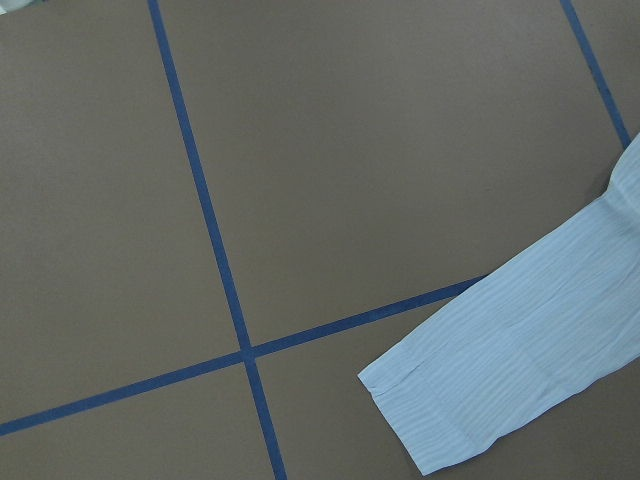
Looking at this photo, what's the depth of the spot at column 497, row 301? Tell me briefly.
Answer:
Close to 41.9 cm.
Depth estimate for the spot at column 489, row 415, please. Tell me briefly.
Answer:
Roughly 40.3 cm from the viewpoint.
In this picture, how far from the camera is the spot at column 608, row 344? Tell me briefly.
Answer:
Its depth is about 41.2 cm.
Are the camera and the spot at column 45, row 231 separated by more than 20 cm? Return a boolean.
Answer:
True
